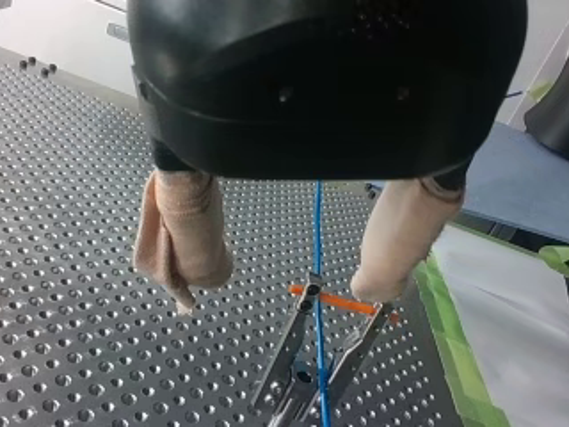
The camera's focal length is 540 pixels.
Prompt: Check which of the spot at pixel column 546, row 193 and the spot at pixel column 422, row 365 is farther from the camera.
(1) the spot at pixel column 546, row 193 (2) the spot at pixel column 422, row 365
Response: (1) the spot at pixel column 546, row 193

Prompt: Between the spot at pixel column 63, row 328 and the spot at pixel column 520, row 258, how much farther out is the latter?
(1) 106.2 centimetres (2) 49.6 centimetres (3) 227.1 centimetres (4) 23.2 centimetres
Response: (2) 49.6 centimetres

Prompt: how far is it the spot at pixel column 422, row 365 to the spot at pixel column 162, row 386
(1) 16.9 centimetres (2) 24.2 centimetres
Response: (2) 24.2 centimetres

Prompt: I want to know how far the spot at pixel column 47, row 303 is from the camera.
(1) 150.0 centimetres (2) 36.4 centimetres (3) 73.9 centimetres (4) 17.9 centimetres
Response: (2) 36.4 centimetres

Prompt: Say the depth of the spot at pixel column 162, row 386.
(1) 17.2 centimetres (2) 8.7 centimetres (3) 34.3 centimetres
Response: (3) 34.3 centimetres

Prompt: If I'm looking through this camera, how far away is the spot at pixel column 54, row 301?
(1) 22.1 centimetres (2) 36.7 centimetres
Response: (2) 36.7 centimetres

